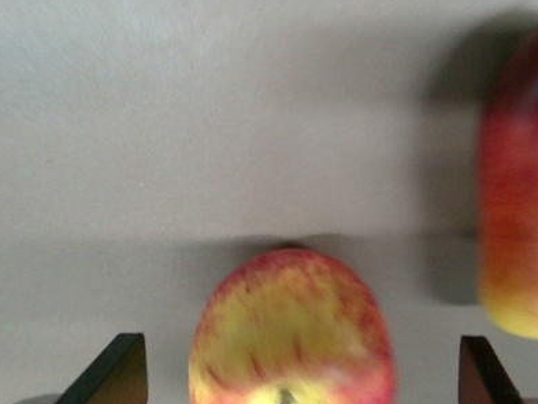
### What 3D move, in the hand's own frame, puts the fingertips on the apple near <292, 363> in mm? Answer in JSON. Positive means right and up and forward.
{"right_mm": -3, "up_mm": 2, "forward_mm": -5}

